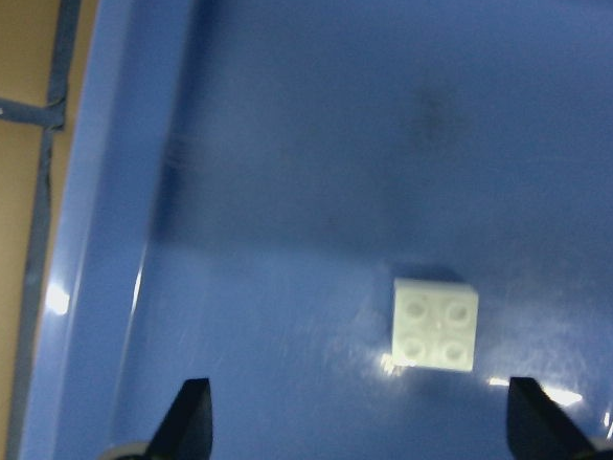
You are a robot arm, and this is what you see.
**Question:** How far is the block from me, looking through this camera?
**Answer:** 21.4 centimeters.

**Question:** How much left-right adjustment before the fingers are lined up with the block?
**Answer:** Right 3.6 centimeters.

